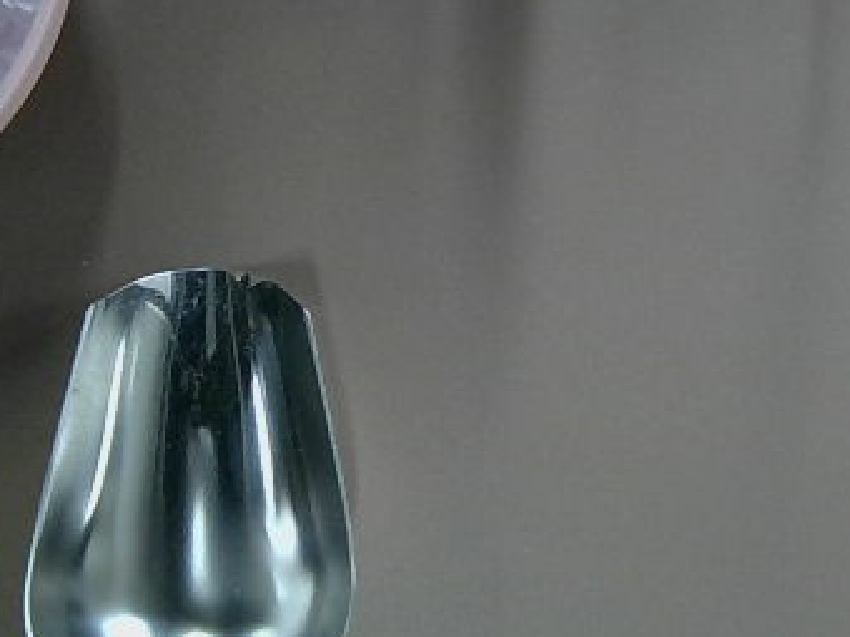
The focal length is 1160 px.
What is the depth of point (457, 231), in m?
0.39
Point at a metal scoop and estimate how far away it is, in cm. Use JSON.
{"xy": [196, 525], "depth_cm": 35.6}
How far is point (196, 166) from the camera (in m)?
0.39
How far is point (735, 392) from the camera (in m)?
0.41
